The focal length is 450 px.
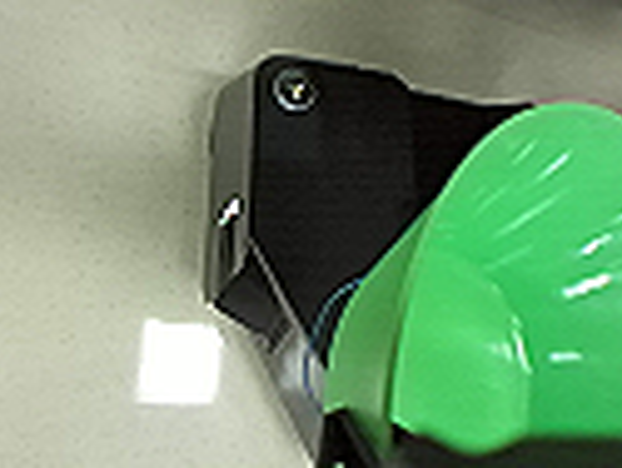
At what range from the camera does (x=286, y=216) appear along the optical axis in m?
0.53

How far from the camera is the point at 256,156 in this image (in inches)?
20.95

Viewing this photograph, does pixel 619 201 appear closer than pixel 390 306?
No

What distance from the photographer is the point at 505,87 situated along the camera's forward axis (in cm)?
111.0

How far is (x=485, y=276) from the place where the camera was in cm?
22.8

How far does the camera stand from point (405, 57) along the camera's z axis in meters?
1.01

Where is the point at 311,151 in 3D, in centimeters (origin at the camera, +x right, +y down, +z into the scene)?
(-0.1, -10.1, 55.9)

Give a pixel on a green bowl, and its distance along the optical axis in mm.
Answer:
[529,286], 225 mm

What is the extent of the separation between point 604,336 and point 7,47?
0.91 meters

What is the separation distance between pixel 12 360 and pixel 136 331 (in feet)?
0.65

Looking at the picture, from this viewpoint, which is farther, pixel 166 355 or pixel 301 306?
pixel 166 355

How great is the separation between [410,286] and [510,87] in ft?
3.71

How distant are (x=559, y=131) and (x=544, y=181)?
0.02 meters

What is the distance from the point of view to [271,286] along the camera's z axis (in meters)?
0.51

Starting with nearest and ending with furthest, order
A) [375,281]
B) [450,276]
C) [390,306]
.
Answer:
[390,306] < [375,281] < [450,276]

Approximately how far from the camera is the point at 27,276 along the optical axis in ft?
2.33

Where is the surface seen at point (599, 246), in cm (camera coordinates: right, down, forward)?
(12.9, 0.6, 21.5)

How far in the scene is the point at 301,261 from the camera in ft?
1.70
